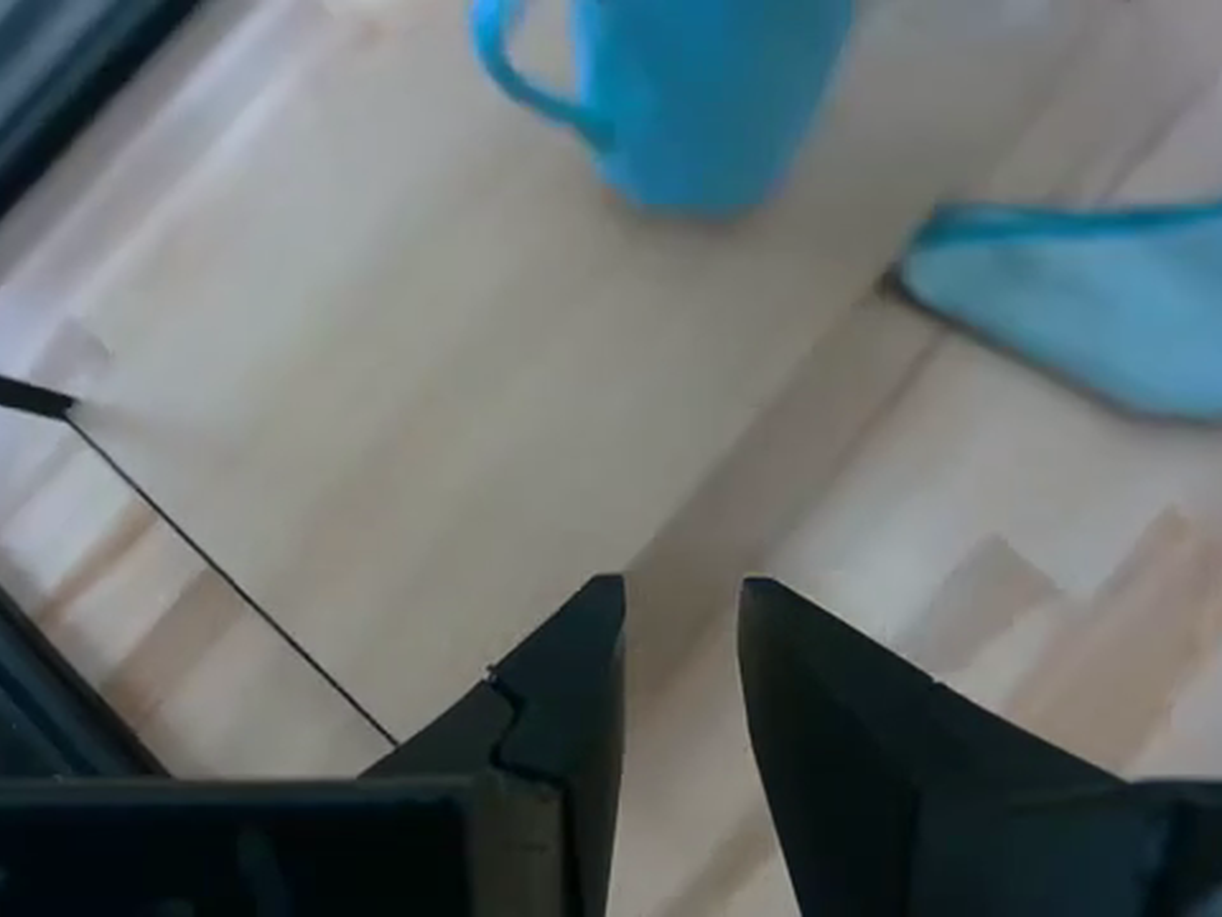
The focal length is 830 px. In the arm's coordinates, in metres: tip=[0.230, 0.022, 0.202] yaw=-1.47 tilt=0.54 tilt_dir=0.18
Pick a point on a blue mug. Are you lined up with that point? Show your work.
Blue mug: at (706, 72)
Where the gripper would land: (664, 623)
Error right in the image ≈ 0.012 m
Error up in the image ≈ 0.138 m
Image right, in the arm's axes = (cos(yaw), sin(yaw)) = (cos(-1.47), sin(-1.47)) = (0.101, -0.995)
Image up, in the arm's axes = (-sin(yaw), cos(yaw)) = (0.995, 0.101)
Move = error right × image right + error up × image up = 0.012 × (0.101, -0.995) + 0.138 × (0.995, 0.101) = (0.139, 0.002) m
Target = tip + move = (0.230, 0.022) + (0.139, 0.002) = (0.369, 0.024) m
Length of the move = √(0.139² + 0.002²) = 0.139 m
Lined up (within 0.02 m)? 0.139 ≥ 0.02, so no
